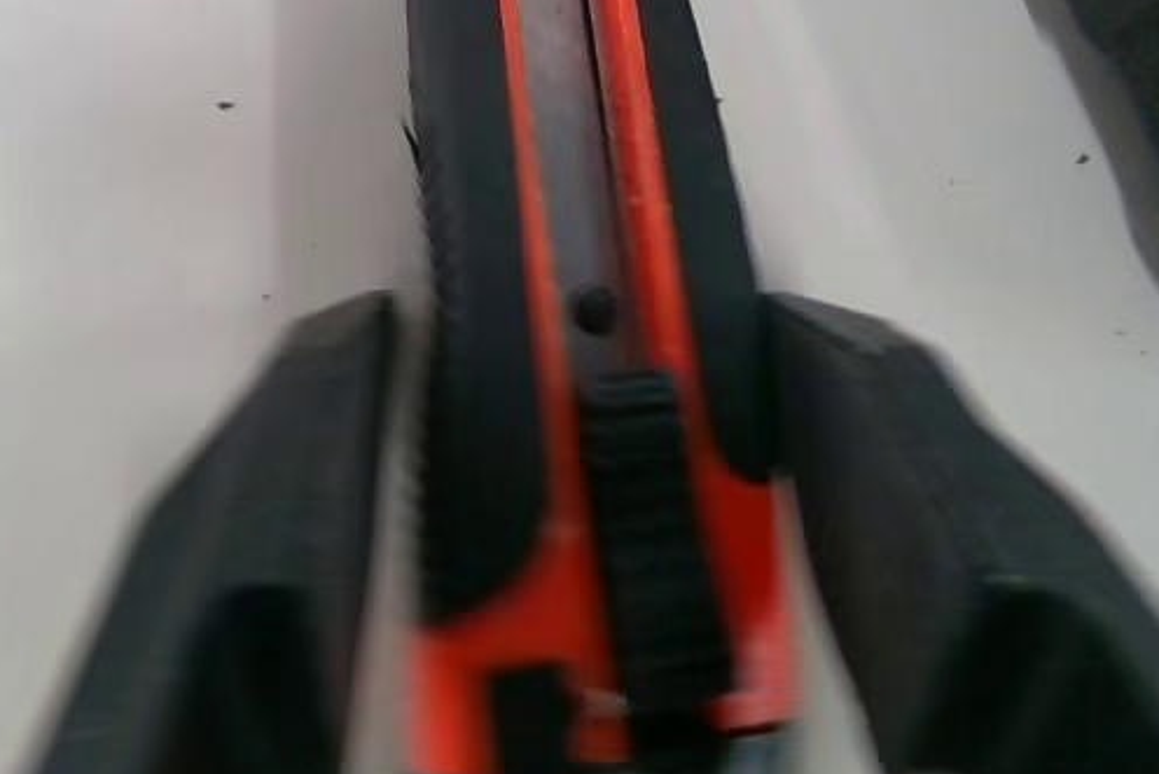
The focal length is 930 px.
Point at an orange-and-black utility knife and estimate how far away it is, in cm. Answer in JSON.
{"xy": [606, 627], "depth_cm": 8.2}
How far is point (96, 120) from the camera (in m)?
0.099
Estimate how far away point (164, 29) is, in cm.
10.2
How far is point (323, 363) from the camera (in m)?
0.087
